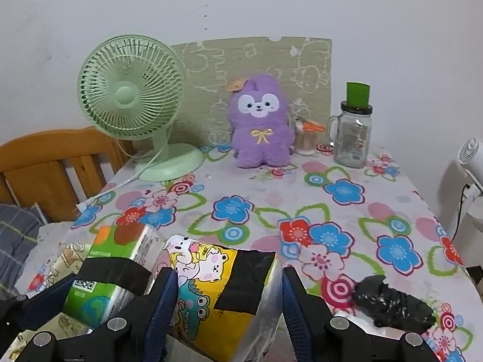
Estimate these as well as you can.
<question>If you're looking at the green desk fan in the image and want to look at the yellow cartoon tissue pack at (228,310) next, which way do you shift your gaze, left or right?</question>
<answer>Right.</answer>
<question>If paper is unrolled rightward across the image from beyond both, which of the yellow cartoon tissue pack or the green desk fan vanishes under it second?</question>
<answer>The yellow cartoon tissue pack.</answer>
